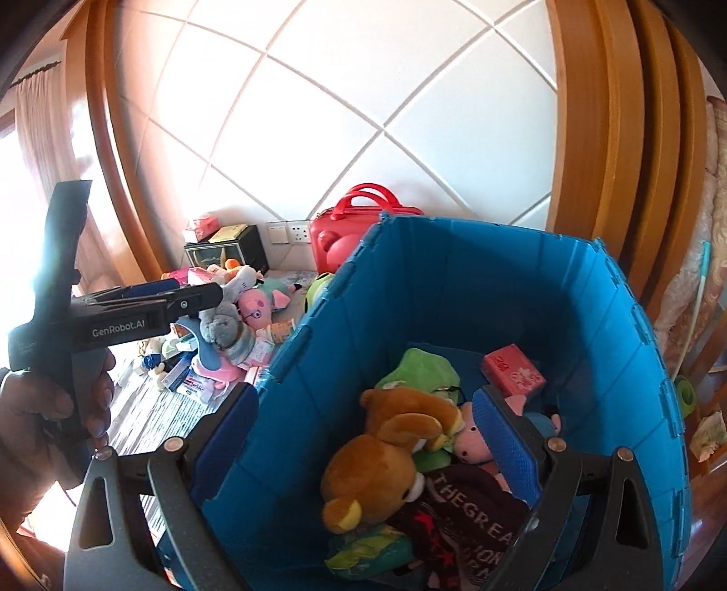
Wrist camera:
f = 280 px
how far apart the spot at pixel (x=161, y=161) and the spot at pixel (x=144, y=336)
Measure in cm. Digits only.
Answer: 113.2
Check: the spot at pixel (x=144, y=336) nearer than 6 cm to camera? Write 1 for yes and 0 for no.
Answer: 0
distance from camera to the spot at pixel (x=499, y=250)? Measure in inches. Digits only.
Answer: 17.6
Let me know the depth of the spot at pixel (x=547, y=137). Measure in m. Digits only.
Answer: 0.491
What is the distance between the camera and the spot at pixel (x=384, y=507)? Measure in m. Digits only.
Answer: 0.230
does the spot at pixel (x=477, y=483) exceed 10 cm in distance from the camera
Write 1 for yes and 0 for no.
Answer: 1
